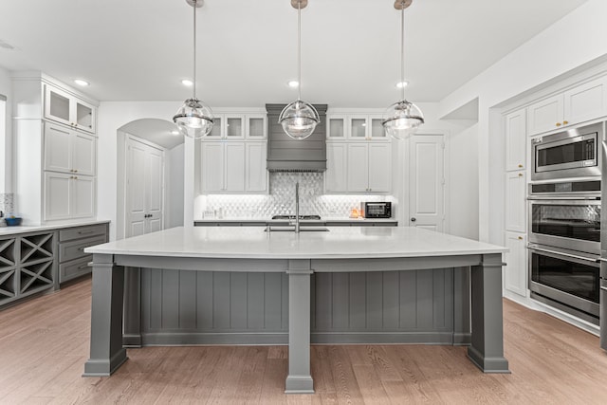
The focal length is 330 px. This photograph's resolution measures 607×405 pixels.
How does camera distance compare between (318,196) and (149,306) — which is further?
(318,196)

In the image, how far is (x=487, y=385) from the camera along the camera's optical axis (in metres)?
2.00

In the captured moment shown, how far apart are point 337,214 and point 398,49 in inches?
115

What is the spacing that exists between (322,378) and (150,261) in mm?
1315

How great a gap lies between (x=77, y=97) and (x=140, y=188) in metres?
1.78

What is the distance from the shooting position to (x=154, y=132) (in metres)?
5.96

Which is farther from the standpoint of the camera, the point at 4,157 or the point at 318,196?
the point at 318,196

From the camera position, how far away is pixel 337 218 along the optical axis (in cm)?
534

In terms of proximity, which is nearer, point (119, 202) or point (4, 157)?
point (4, 157)

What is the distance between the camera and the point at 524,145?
11.8 feet

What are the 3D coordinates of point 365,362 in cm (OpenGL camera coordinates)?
(43, -112, -229)

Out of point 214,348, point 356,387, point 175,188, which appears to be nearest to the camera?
point 356,387

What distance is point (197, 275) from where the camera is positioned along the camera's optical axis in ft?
8.19

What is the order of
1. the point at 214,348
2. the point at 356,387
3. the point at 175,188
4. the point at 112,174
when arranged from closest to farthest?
the point at 356,387
the point at 214,348
the point at 112,174
the point at 175,188

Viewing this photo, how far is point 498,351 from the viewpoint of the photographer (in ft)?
7.08

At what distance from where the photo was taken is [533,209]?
11.2 feet

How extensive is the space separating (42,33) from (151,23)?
3.85 ft

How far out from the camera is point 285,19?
2.91 metres

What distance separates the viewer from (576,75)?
2936mm

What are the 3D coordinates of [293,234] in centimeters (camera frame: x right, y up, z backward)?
(-9, -28, -282)

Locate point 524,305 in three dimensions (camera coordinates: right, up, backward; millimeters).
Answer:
(2437, -1143, -3611)

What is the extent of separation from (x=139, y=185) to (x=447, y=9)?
544 centimetres

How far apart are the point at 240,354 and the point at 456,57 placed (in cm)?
374
